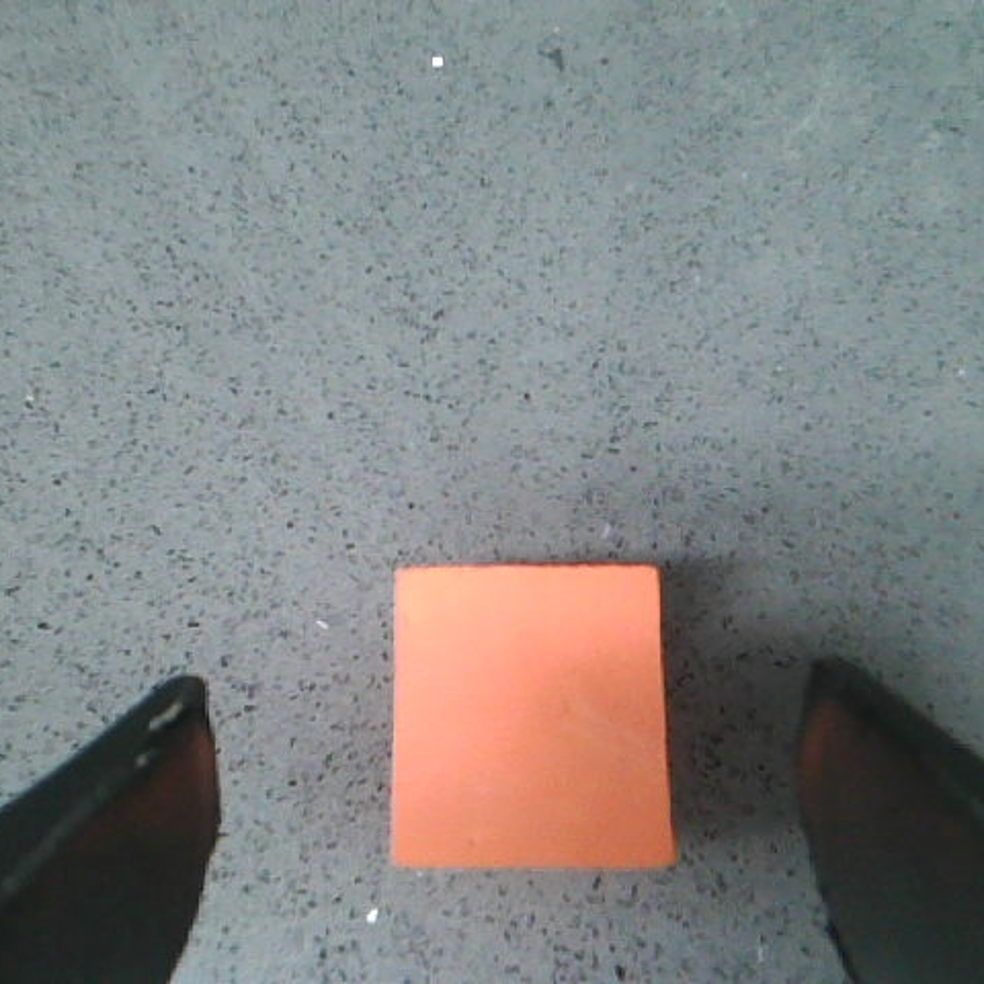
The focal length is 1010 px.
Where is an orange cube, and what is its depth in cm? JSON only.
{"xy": [531, 763], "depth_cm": 21.2}
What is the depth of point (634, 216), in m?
0.335
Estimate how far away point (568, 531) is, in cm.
29.4
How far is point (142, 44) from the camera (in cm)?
35.9
